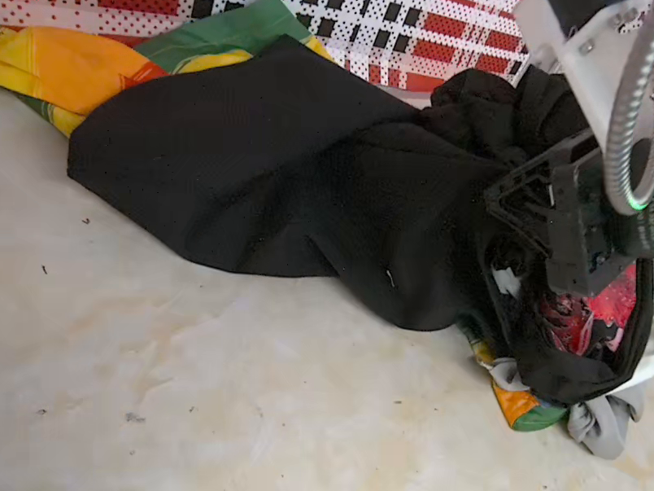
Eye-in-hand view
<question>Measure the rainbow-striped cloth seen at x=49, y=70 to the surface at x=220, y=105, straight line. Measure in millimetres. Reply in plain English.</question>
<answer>Around 123 mm.</answer>
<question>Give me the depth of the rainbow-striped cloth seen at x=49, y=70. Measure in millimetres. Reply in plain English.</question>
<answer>Roughly 482 mm.</answer>
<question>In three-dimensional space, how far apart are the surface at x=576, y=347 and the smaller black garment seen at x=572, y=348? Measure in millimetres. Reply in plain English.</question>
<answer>Roughly 4 mm in a straight line.</answer>
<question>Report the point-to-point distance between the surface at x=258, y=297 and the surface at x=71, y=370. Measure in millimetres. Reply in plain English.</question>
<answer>I'd say 131 mm.</answer>
